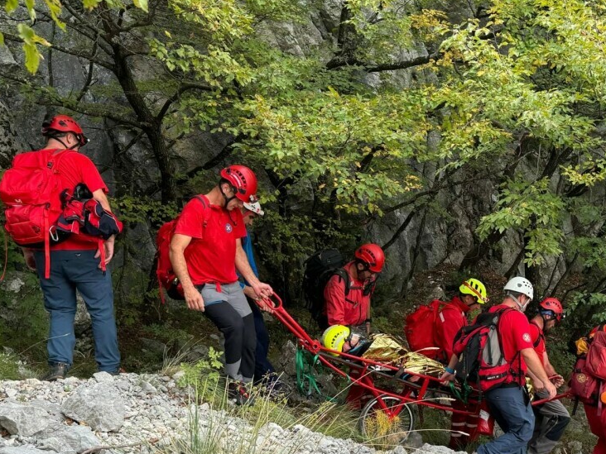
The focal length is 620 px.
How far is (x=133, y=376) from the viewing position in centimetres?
508

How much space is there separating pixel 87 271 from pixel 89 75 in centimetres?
513

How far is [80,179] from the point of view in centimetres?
506

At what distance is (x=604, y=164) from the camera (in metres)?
6.57

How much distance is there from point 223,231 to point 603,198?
21.9ft

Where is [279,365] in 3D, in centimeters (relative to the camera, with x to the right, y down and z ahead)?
(-31, 183, 813)

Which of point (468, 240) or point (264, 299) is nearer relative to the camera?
point (264, 299)

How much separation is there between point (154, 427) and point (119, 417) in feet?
0.77

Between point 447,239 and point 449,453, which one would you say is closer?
point 449,453

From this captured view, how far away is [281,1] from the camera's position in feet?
25.5

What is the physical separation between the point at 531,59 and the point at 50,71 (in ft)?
23.5

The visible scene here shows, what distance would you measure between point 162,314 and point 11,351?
3429 millimetres

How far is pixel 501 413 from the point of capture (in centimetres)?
555

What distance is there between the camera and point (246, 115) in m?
7.48

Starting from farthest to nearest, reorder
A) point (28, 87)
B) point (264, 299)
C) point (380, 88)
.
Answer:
point (380, 88), point (28, 87), point (264, 299)

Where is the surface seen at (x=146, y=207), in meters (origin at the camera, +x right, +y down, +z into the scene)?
(-2.06, -0.26, 8.30)

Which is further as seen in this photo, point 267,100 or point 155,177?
point 155,177

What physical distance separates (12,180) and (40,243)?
0.53 meters

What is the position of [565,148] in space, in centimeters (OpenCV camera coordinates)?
(342, -103, 785)

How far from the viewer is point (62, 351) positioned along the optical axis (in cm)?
517

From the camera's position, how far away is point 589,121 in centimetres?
634

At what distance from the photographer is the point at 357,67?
947 cm

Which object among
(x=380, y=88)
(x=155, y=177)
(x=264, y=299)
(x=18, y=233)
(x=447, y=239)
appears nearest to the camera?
(x=18, y=233)
